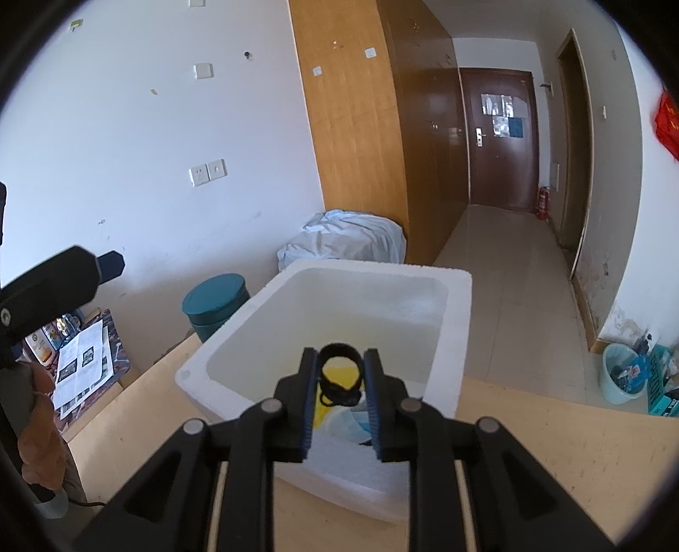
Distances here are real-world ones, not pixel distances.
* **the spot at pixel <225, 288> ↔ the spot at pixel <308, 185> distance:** 137.7 centimeters
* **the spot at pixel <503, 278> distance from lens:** 169.0 centimeters
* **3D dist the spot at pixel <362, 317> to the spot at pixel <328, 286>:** 4.5 centimeters
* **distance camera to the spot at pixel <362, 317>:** 25.1 centimeters
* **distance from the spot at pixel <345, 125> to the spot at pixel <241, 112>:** 58.3 centimeters
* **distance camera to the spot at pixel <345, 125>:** 126.8 centimeters
